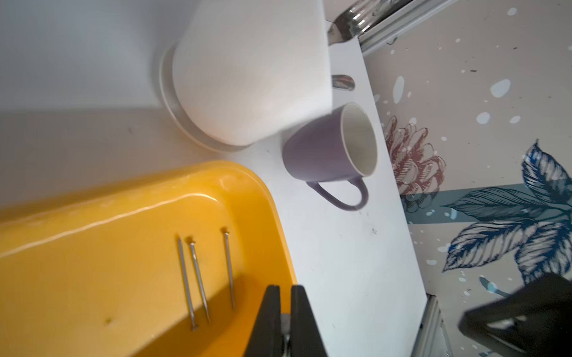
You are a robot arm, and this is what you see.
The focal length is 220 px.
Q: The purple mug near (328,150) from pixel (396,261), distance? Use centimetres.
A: About 40.6 centimetres apart.
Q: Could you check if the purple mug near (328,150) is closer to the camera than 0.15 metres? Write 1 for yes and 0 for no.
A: 0
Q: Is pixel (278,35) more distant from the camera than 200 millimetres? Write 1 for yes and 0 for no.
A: 0
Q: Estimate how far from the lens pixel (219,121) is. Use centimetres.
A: 16.9 centimetres, roughly.
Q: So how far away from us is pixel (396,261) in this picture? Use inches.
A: 19.9 inches.
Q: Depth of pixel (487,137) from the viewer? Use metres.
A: Maybe 0.484 metres.
